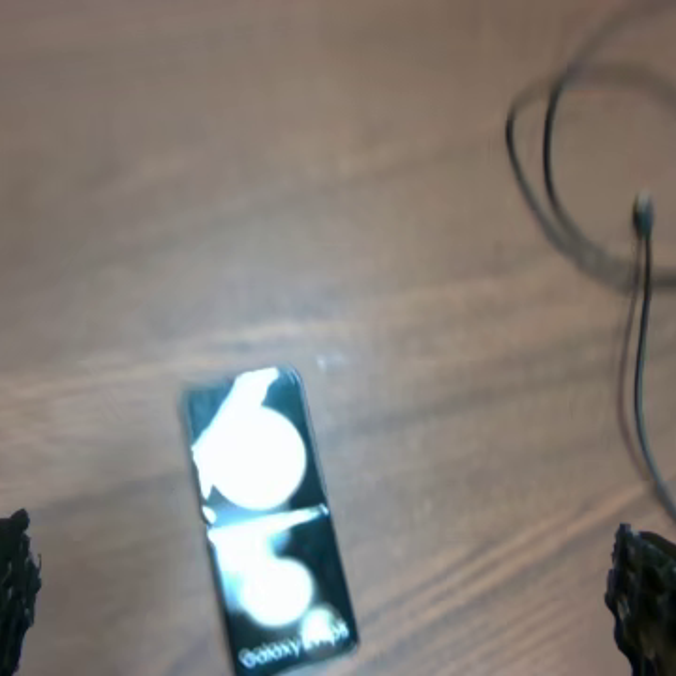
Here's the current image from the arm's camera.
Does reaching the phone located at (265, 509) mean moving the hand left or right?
left
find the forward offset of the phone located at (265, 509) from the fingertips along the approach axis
about 199 millimeters
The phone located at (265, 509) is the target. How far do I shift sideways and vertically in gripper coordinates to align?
left: 36 millimeters, down: 168 millimeters
